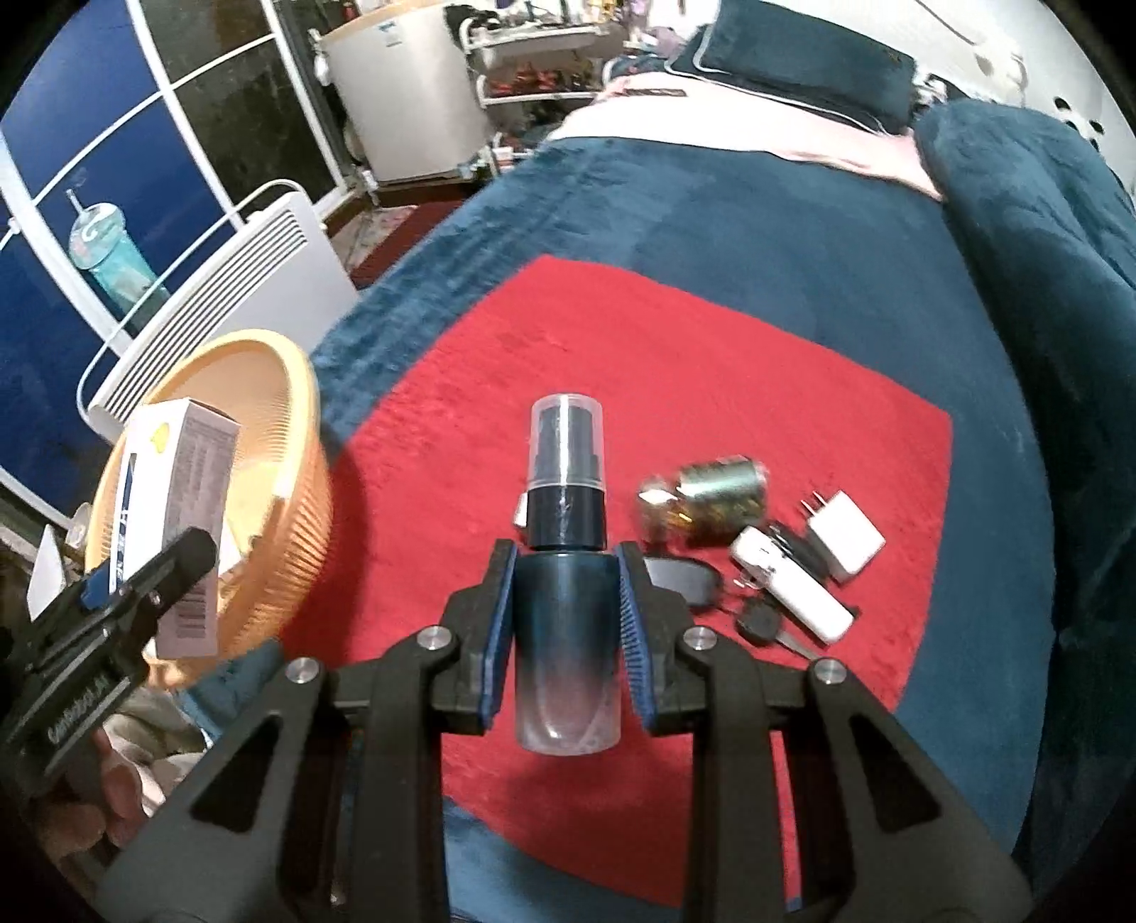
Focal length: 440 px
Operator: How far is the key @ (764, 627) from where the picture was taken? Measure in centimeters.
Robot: 23 centimeters.
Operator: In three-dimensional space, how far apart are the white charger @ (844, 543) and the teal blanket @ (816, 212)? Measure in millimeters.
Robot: 488 millimeters.
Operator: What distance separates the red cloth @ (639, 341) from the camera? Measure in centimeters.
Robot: 35 centimeters.
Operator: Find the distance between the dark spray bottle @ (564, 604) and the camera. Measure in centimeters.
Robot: 10 centimeters.
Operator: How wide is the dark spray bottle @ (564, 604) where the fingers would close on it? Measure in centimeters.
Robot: 3 centimeters.
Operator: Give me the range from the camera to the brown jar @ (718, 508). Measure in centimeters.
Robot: 24 centimeters.
